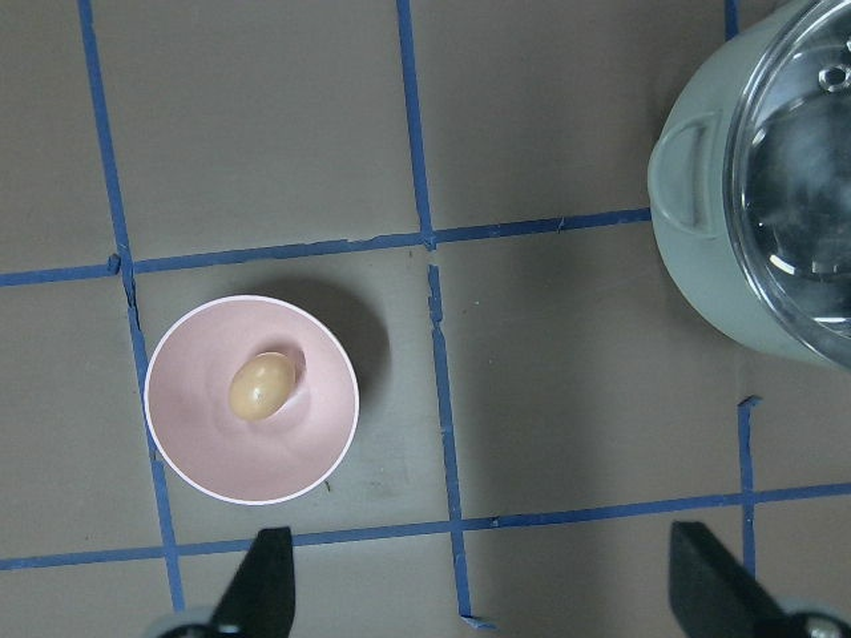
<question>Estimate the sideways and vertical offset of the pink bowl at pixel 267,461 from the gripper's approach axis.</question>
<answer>left 13.7 centimeters, then down 8.3 centimeters</answer>
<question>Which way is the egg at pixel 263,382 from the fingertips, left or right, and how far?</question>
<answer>left 13.8 centimeters</answer>
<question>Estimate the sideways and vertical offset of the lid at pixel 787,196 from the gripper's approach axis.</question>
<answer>right 24.0 centimeters, then up 11.4 centimeters</answer>
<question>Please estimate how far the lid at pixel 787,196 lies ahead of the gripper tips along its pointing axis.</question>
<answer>about 29.4 centimeters</answer>
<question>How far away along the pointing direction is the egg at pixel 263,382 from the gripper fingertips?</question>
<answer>about 29.7 centimeters</answer>
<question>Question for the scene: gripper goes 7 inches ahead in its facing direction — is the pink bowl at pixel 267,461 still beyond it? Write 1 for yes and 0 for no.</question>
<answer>1</answer>
